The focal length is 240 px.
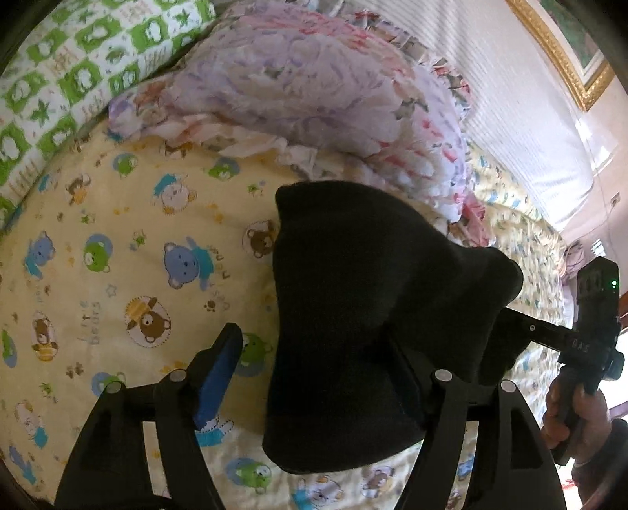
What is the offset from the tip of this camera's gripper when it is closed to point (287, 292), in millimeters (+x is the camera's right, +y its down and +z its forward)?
(-10, -21, -18)

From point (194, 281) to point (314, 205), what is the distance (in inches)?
3.35

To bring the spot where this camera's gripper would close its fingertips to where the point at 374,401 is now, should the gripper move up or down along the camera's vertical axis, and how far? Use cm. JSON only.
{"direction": "down", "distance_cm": 2.6}

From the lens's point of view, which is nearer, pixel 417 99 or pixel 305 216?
pixel 305 216

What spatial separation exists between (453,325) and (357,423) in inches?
3.07

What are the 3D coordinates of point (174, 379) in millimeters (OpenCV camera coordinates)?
(-47, 41, 69)

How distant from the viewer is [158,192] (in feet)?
0.475

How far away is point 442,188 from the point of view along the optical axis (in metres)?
0.235

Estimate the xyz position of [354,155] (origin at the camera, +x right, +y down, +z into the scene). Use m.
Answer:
(0.042, -0.102, 0.210)

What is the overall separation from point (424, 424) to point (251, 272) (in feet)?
0.420

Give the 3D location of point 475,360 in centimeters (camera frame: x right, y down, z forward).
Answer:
(10.4, 6.0, 11.6)

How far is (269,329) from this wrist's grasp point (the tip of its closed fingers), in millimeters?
28

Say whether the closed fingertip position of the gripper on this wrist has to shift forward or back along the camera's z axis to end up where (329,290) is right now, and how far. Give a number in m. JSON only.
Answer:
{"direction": "back", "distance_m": 0.025}

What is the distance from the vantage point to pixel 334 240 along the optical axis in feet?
0.360

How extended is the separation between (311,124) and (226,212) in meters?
0.110

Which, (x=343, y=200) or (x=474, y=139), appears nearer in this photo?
(x=343, y=200)

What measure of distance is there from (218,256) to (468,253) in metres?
0.171

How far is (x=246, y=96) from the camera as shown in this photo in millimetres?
171

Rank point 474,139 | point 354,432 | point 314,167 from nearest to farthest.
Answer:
1. point 354,432
2. point 314,167
3. point 474,139

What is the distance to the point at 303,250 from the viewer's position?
11.4 cm

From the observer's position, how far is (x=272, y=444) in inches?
3.65

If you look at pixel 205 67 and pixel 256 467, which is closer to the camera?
pixel 256 467

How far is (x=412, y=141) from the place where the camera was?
8.02 inches

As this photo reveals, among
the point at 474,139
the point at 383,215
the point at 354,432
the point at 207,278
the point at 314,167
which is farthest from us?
the point at 474,139

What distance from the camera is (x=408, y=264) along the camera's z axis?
4.52 inches

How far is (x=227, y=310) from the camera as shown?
138 millimetres

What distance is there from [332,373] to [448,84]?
0.445 meters
